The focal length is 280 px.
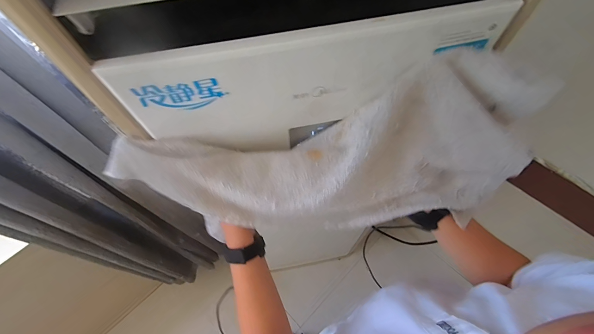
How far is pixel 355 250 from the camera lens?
63.47 inches

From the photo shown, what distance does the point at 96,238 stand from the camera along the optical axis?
0.776 m

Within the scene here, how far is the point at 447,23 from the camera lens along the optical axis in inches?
11.56

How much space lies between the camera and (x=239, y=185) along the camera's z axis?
359mm

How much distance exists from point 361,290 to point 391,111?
5.159ft

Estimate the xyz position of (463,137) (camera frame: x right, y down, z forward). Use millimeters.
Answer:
(192, -34, 326)

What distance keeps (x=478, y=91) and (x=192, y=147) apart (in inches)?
13.64

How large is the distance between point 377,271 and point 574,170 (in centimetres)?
103.1

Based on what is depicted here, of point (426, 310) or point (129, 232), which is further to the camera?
point (129, 232)

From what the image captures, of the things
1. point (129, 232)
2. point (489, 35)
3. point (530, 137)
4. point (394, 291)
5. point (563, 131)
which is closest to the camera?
point (489, 35)

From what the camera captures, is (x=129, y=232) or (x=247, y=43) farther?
(x=129, y=232)

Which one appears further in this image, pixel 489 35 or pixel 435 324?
pixel 489 35

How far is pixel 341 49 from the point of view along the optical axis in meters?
0.283

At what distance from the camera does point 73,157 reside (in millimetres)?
590

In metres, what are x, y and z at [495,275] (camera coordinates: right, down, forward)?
(0.286, 0.157, 0.405)

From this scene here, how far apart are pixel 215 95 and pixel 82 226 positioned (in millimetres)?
658

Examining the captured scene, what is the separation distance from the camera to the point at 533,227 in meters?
0.967

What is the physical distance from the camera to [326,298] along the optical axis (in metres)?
1.690

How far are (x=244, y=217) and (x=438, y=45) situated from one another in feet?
1.028

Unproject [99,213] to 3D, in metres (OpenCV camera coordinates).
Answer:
(-0.592, 0.141, 0.847)

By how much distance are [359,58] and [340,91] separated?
0.164 ft

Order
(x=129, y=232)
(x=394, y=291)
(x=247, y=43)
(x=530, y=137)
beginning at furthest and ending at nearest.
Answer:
(x=129, y=232)
(x=530, y=137)
(x=394, y=291)
(x=247, y=43)

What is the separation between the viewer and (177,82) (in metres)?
0.285
